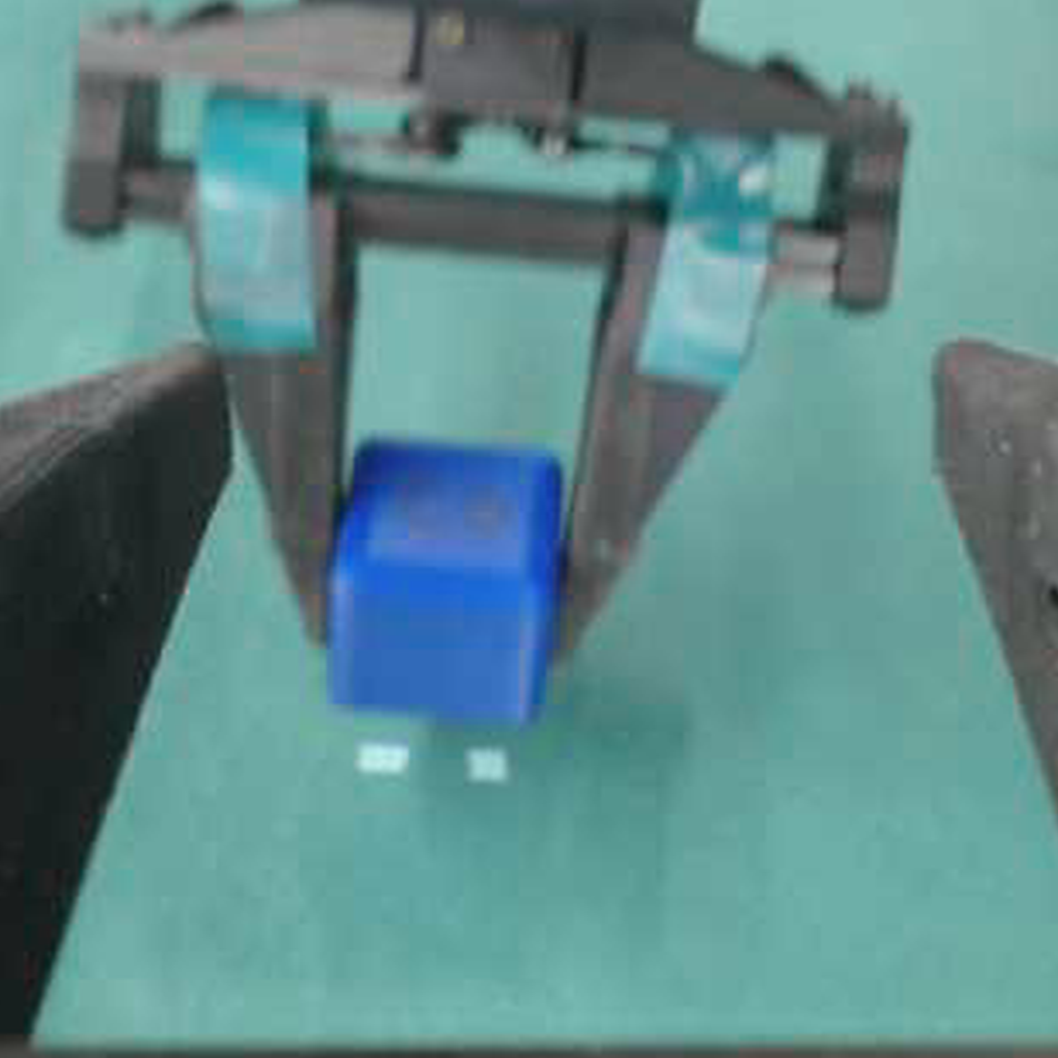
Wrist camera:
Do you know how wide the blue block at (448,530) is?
34 mm
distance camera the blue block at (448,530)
347 mm
